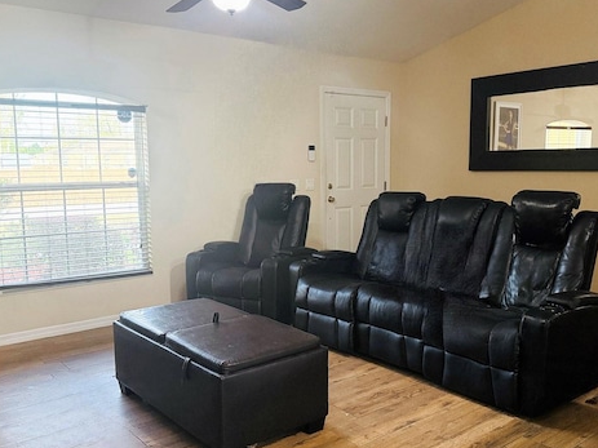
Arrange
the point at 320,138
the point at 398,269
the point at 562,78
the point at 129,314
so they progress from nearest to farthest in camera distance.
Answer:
the point at 129,314
the point at 398,269
the point at 562,78
the point at 320,138

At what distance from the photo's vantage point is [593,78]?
4553 mm

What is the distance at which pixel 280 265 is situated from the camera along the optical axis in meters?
4.08

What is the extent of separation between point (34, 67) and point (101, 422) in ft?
8.77

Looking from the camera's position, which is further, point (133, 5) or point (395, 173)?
point (395, 173)

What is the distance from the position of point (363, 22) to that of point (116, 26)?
2222mm

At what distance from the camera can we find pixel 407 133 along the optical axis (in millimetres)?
6258

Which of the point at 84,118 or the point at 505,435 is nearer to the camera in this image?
the point at 505,435

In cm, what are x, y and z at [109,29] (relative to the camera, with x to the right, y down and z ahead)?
(-151, -156, 432)

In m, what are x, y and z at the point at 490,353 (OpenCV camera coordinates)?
(1.01, 0.68, 2.77)

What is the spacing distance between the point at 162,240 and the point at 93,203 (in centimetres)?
65

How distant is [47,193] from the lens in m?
4.16

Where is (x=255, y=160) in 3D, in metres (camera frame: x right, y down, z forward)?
(-0.43, -0.62, 5.23)

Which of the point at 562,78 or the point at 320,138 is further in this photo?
the point at 320,138

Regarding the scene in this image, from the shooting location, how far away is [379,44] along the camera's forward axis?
5.62m

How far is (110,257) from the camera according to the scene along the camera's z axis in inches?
177

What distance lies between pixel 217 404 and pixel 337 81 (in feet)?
13.9

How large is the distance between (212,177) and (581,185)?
3362mm

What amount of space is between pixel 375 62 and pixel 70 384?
4.53 m

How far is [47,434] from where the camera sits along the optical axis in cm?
268

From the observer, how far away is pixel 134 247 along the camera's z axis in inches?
182

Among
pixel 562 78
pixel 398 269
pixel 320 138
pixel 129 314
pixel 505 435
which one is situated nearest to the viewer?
pixel 505 435

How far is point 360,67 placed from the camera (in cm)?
591
